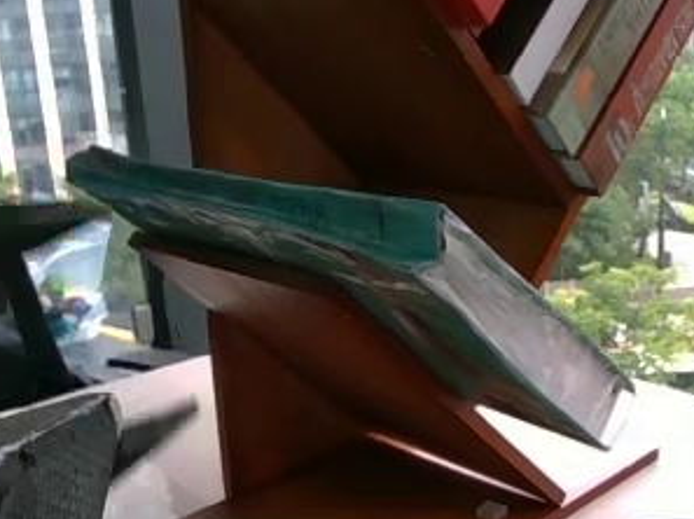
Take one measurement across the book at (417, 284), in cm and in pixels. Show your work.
Physical span ≈ 21.2 cm
Endpoints: (165, 166), (632, 385)
Span in pixels = √((632 - 165)² + (385 - 166)²) = 516 px
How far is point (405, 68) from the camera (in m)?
0.417
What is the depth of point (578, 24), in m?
0.419
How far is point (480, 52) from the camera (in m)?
0.389
